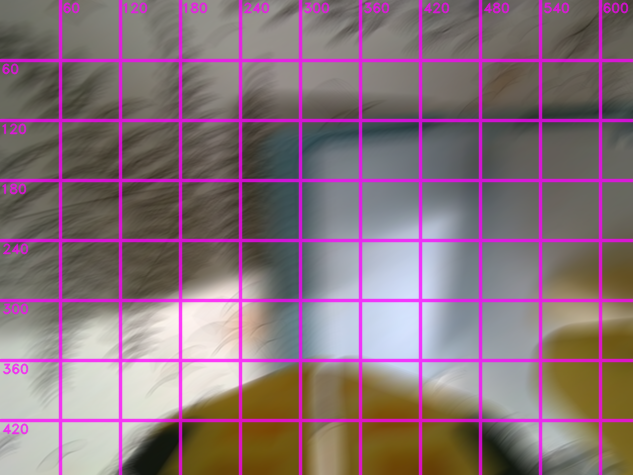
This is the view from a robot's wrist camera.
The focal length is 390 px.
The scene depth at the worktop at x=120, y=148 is 3.8 in.
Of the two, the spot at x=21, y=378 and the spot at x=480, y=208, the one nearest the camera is the spot at x=21, y=378.
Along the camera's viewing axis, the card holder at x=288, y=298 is 4.7 in out.
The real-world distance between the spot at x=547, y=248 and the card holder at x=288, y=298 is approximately 3.3 in.
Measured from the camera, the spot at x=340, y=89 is 4.4 in away.
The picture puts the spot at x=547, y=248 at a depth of 4.7 in.
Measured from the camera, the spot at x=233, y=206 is 4.4 in away.
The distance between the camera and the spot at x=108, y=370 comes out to 4.5 in.
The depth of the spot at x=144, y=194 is 4.0 in.
